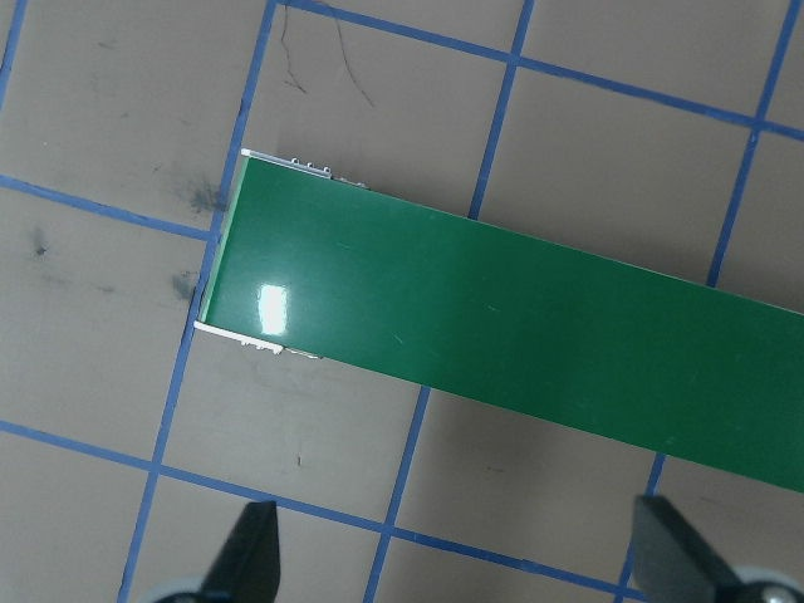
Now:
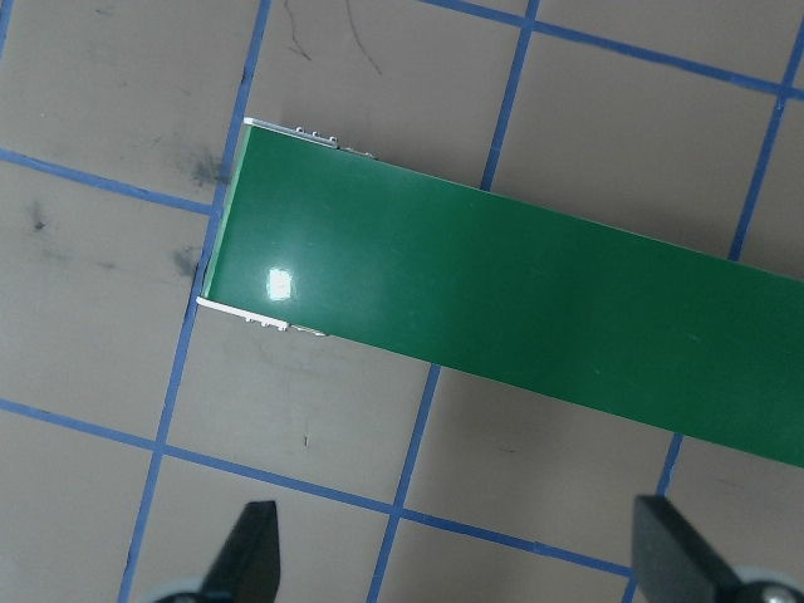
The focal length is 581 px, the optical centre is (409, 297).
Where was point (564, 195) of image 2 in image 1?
[549, 222]
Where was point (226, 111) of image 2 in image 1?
[224, 141]
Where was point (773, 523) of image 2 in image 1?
[754, 540]
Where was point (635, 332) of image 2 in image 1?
[616, 355]
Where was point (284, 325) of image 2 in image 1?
[279, 349]
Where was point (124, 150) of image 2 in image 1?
[125, 178]
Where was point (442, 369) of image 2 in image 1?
[432, 392]
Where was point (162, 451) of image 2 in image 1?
[158, 471]
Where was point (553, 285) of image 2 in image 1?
[538, 310]
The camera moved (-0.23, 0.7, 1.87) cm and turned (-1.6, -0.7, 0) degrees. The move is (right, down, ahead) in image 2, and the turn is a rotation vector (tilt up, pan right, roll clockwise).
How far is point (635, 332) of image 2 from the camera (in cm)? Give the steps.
Same point in image 1: (616, 355)
Lens distortion: small
With the camera's turn undone = (616, 355) rotated by (1.6, 0.7, 0) degrees = (624, 339)
Parallax in x = 624 − 635 = -11 px
Pixels from centre = 624 − 409 = 215 px
Depth = (focal length × move right − pixels from centre × move ahead) / parallax = (581 × (-0.23) − 215 × 1.87) / (-11) = (-133.63 − 402.05) / (-11) = -535.68 / (-11) = 48.7 cm
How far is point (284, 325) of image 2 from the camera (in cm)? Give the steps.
Same point in image 1: (279, 349)
Lens distortion: small
With the camera's turn undone = (279, 349) rotated by (1.6, 0.7, 0) degrees = (287, 333)
Parallax in y = 333 − 325 = 8 px, too small to triangulate
Estimated depth ≈ 48.7 cm
